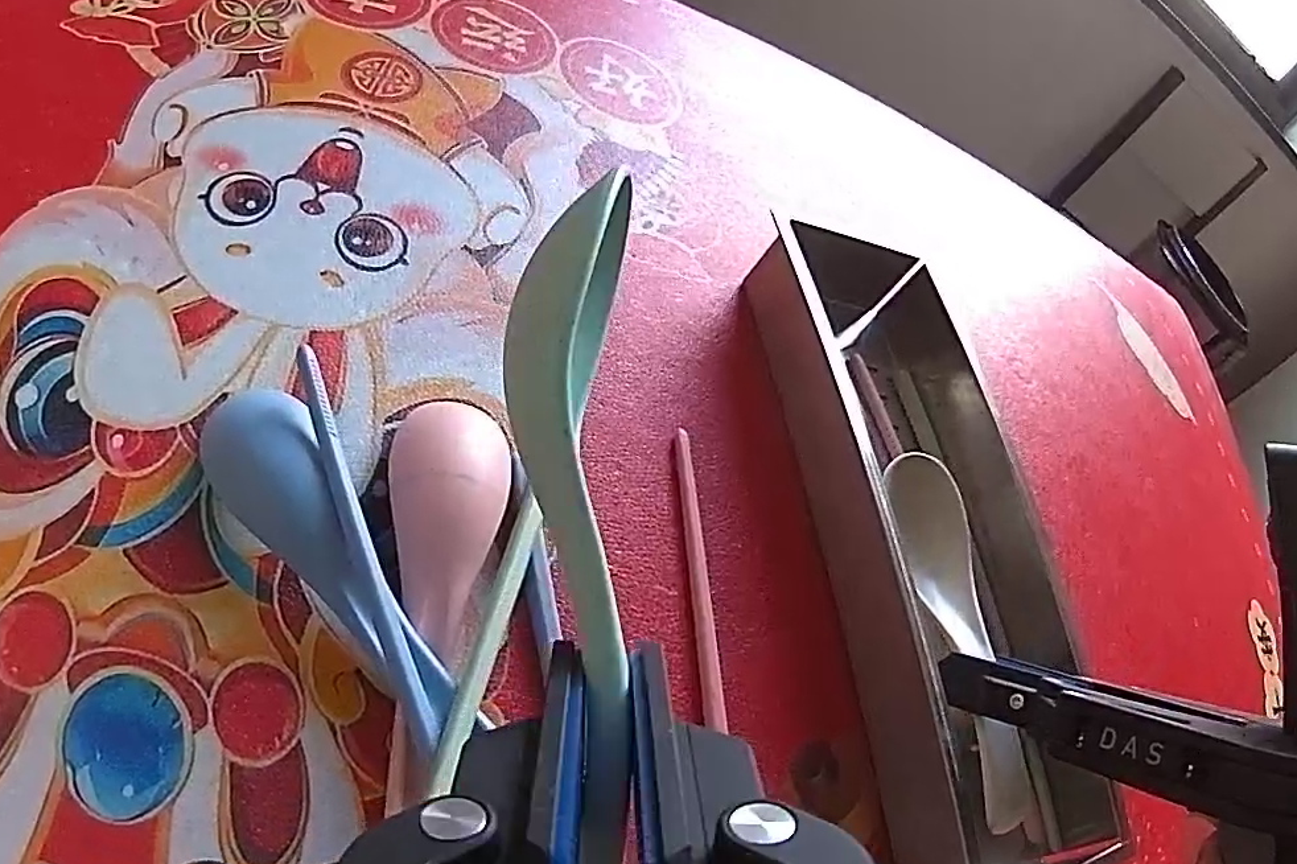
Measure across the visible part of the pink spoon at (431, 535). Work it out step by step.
Actual size ≈ 2.8 cm
Endpoints: (395, 535), (497, 535)
Size in the image = 497 - 395 = 102 px
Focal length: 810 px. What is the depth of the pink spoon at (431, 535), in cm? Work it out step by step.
Distance from the camera = focal length · actual size / size in the image = 810 · 2.8 / 102 = 22.2 cm
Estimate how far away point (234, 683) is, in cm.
18.8
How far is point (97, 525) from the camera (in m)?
0.191
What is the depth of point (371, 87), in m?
0.323
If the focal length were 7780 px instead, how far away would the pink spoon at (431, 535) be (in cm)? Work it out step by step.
Distance from the camera = focal length · actual size / size in the image = 7780 · 2.8 / 102 = 213.6 cm
